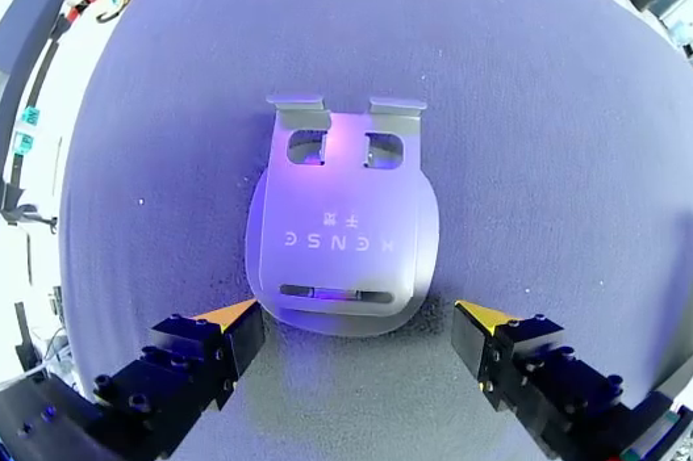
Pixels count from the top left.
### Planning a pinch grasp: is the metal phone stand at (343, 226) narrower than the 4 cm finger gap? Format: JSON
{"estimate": false}

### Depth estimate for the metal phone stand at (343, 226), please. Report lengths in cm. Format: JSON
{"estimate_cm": 9.9}

